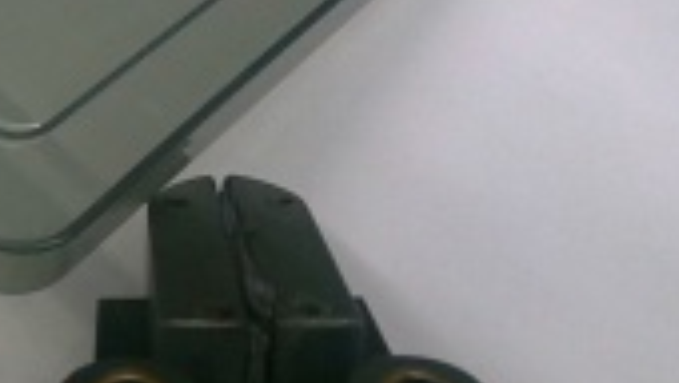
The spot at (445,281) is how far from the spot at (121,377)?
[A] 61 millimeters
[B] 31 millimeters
[A]
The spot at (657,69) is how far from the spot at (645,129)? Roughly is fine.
11 millimeters
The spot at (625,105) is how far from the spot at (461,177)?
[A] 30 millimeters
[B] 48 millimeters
[A]
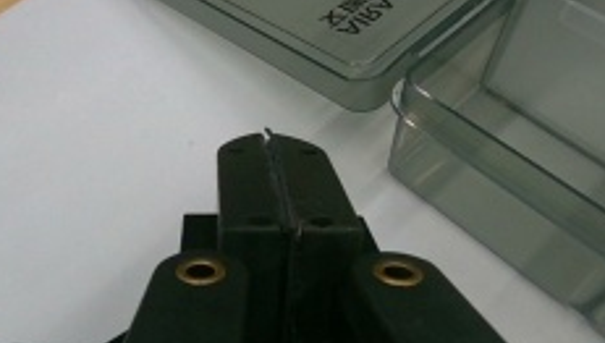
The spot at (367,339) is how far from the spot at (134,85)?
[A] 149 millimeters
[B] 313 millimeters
[A]
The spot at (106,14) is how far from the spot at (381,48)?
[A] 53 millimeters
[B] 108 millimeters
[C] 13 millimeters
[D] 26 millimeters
[B]
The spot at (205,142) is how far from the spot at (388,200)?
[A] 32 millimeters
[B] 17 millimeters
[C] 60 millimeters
[C]
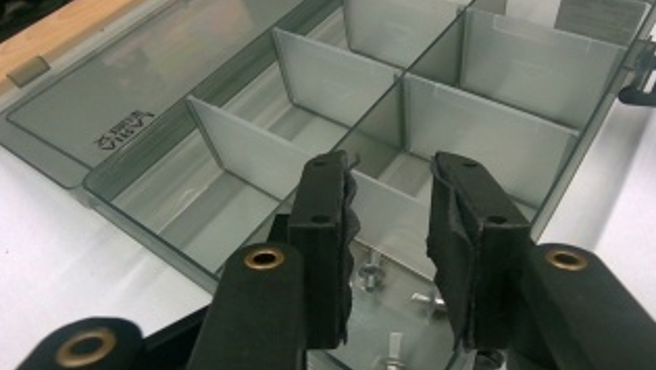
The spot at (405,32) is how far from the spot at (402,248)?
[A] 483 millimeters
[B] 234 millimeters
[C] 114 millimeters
[C]
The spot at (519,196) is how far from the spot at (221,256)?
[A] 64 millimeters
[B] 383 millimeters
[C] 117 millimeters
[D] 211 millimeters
[C]
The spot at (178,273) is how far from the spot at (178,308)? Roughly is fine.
15 millimeters
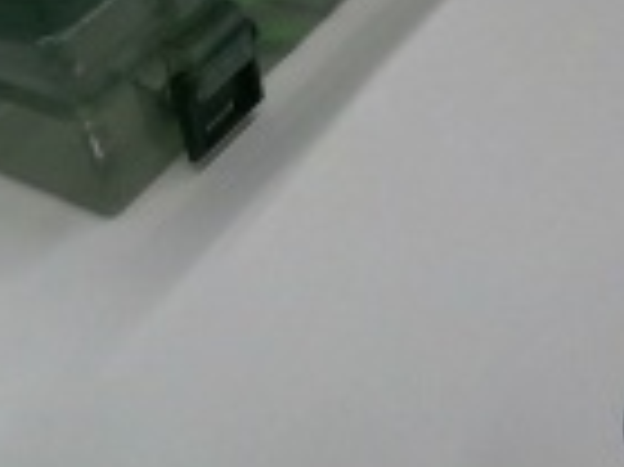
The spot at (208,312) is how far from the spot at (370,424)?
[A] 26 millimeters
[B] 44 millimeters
[B]
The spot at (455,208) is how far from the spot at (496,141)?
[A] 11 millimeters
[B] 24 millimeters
[B]
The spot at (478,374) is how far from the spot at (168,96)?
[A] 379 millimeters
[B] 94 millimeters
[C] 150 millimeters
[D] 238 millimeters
[B]
